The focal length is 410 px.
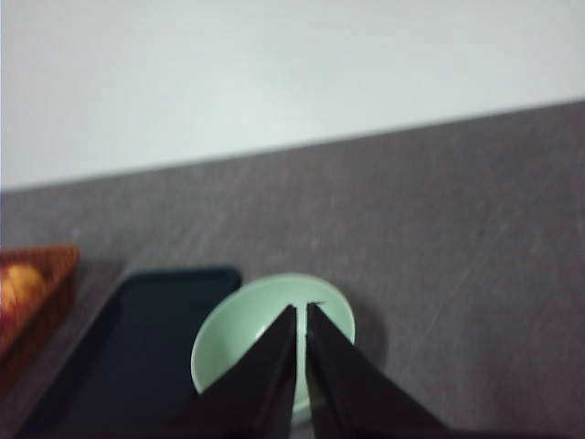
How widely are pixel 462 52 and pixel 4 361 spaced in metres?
0.687

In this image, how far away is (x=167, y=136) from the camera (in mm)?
765

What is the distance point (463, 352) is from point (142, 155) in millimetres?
672

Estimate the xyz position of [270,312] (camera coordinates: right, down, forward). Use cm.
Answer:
(-2.9, 9.0, 39.5)

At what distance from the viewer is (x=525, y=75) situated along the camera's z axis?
62.1cm

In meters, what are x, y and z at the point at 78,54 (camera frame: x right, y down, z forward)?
(-0.371, -0.274, 0.694)

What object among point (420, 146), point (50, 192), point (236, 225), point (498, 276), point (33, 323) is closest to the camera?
point (498, 276)

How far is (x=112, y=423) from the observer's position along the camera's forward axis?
36.2 centimetres

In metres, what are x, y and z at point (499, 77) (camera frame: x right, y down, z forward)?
(0.300, -0.213, 0.627)

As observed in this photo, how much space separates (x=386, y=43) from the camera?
0.619 m

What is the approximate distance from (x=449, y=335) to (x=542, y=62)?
46.8 cm

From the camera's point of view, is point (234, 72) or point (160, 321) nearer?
point (160, 321)

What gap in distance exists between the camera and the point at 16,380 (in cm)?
42.8

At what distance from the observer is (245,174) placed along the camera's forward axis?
2.271 ft

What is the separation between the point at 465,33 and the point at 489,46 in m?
0.041

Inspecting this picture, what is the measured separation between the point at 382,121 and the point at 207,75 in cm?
30.1

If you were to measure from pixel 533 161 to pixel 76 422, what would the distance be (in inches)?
23.10

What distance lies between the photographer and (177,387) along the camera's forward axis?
1.237ft

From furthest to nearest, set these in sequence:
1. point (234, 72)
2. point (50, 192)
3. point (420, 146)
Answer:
1. point (50, 192)
2. point (234, 72)
3. point (420, 146)

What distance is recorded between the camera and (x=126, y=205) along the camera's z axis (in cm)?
70.0

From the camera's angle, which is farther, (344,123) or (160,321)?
(344,123)

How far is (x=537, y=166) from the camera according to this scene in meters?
0.524
